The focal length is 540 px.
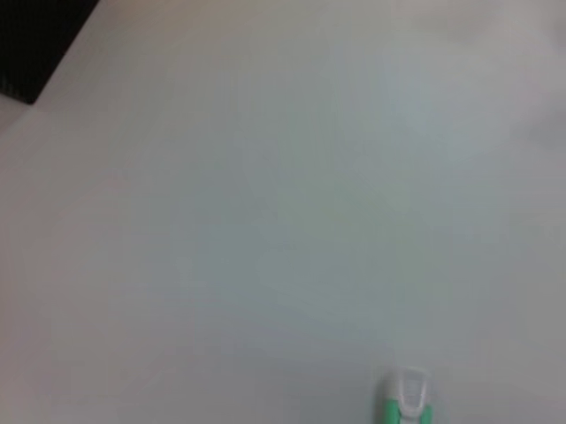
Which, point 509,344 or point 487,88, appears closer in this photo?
point 509,344

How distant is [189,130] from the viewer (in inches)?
8.93

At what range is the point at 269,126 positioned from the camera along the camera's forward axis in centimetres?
22.7

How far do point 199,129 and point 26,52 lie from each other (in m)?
0.075

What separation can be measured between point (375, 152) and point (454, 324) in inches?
2.94

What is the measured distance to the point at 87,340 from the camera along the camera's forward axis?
20.4 cm

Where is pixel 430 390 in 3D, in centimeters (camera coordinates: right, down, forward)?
(5.6, 6.5, 19.8)

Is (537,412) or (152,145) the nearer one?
(537,412)

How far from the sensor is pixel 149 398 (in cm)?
19.8

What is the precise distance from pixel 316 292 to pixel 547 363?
3.50 inches

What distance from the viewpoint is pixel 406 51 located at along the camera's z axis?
0.239 m

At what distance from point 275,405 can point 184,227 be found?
76mm

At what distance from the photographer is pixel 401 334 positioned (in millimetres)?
204

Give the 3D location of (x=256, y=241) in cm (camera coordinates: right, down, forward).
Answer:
(-0.8, 1.1, 21.2)

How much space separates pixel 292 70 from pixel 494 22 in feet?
0.310

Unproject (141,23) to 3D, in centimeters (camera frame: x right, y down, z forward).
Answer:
(-6.1, -8.6, 24.4)

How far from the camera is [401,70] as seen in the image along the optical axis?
236 millimetres

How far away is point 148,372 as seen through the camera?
0.201 m

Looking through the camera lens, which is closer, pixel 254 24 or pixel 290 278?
pixel 290 278

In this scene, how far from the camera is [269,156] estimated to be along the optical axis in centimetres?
22.3

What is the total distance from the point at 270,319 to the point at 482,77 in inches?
5.46
